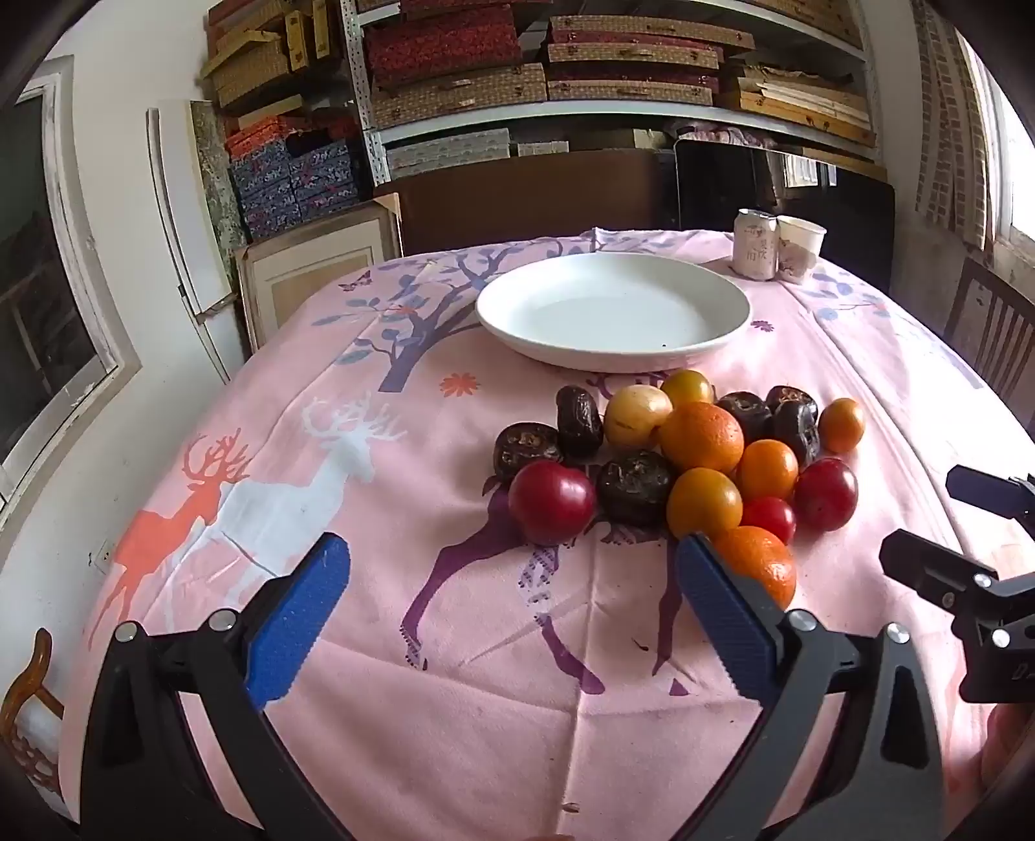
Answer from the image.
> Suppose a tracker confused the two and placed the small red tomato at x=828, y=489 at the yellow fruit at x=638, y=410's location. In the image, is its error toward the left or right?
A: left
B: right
A
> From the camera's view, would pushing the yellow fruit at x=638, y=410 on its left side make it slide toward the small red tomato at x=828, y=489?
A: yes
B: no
A
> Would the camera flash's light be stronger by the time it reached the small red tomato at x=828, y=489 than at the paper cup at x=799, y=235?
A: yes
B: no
A
